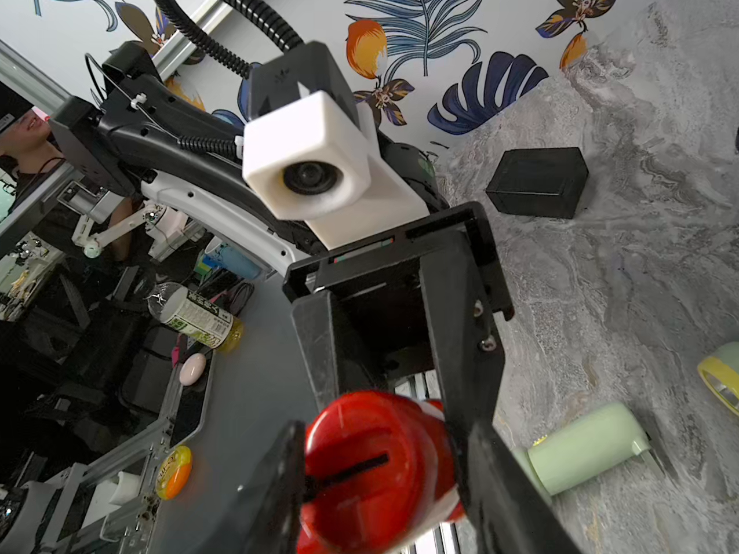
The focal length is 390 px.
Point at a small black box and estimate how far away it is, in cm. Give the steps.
Location: (536, 184)
Opposite edges: (492, 177), (585, 183)
Apparent size = sqrt((585 - 492)^2 + (183 - 177)^2) = 93 px
Actual size ≈ 11.2 cm
Distance = focal length * actual size / apparent size = 390 * 11.2 / 93 = 47.0 cm
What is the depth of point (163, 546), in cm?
55.9
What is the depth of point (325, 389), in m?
0.137
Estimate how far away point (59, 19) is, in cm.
56.2
